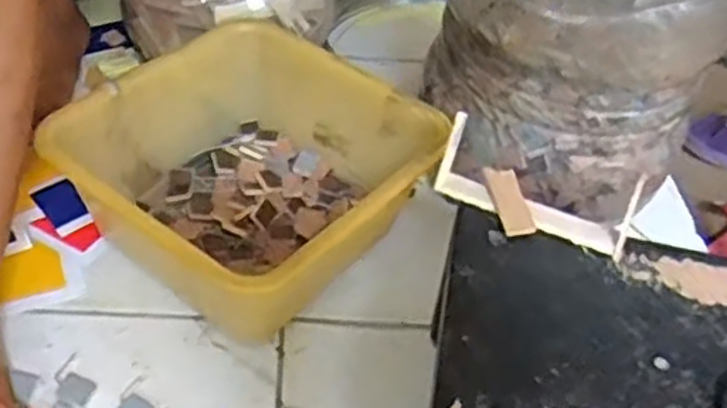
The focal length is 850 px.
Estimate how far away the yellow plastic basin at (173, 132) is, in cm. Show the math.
Edge pixels: (76, 100), (319, 296)
Physical size ≈ 27.7 cm
Apparent size = sqrt((319 - 76)^2 + (296 - 100)^2) = 312 px
Distance from the camera = focal length * physical size / apparent size = 850 * 27.7 / 312 = 75.5 cm
